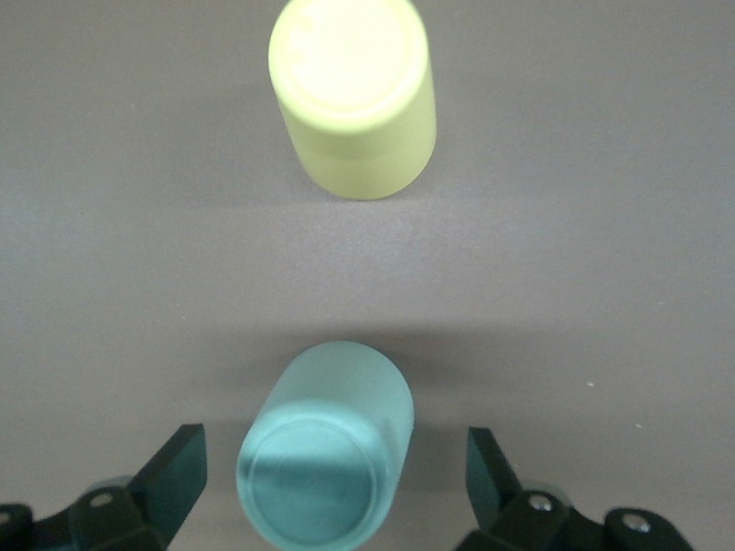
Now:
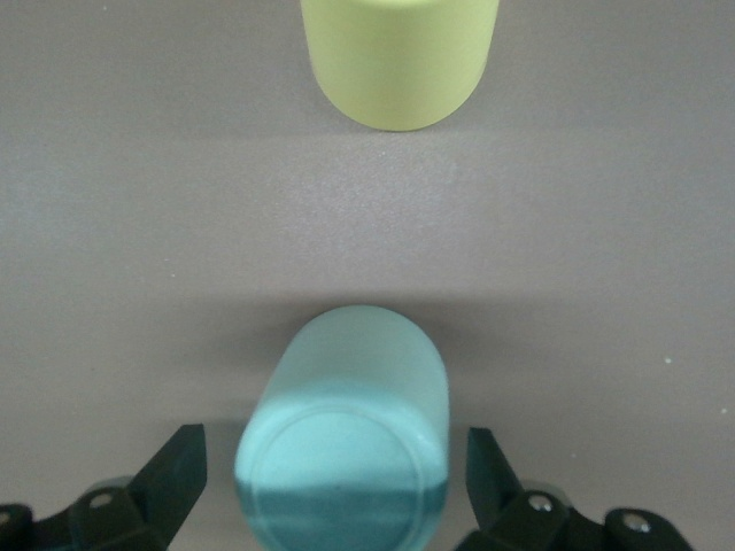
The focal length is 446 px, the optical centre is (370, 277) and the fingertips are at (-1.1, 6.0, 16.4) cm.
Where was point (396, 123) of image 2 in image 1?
[362, 194]
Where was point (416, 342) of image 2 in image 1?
[380, 371]
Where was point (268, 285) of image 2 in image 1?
[261, 325]
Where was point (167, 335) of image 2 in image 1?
[178, 367]
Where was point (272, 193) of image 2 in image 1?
[264, 250]
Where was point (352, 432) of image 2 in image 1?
[321, 440]
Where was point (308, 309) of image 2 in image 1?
[296, 344]
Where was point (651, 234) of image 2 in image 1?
[572, 280]
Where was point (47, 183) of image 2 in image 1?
[83, 243]
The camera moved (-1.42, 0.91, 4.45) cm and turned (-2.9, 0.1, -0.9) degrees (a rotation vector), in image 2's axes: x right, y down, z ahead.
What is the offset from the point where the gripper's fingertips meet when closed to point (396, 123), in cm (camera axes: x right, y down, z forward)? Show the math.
In image 1: (362, 194)
Lens distortion: small
Without the rotation = (362, 194) rotated by (2.9, -0.1, 0.9) degrees = (363, 170)
Parallax in y = 170 - 123 = 47 px
Pixels from centre = 170 - 277 = -107 px
Depth = (focal length * move down - pixels from centre * move ahead) / parallax = (446 * 0.91 - (-107) * 4.45) / 47 = (405.86 - (-476.15)) / 47 = 882.01 / 47 = 18.8 cm
Right of the camera = (x - centre x) * depth / focal length = (396 - 370) * 18.8 / 446 = 1.1 cm
Down from the camera = (y - centre y) * depth / focal length = (123 - 277) * 18.8 / 446 = -6.5 cm
From the fingertips = (right, down, depth) - fingertips = (1.1, -6.5, 18.8) - (-1.1, 6.0, 16.4) = (2.2, -12.5, 2.4) cm
Would closing now pinch that exact spot? no
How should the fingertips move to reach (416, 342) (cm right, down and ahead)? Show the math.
In image 1: (380, 371)
Lens distortion: small
Without the rotation = (380, 371) rotated by (2.9, -0.1, 0.9) degrees = (378, 348)
Parallax in x = 378 - 416 = -38 px
Pixels from centre = 378 - 370 = 8 px
Depth = (focal length * move right - pixels from centre * move ahead) / parallax = (446 * (-1.42) - 8 * 4.45) / (-38) = (-633.32 - 35.6) / (-38) = -668.92 / (-38) = 17.6 cm
Right of the camera = (x - centre x) * depth / focal length = (416 - 370) * 17.6 / 446 = 1.8 cm
Down from the camera = (y - centre y) * depth / focal length = (342 - 277) * 17.6 / 446 = 2.6 cm
From the fingertips = (right, down, depth) - fingertips = (1.8, 2.6, 17.6) - (-1.1, 6.0, 16.4) = (2.9, -3.4, 1.2) cm
Would closing now pinch that exact spot? no
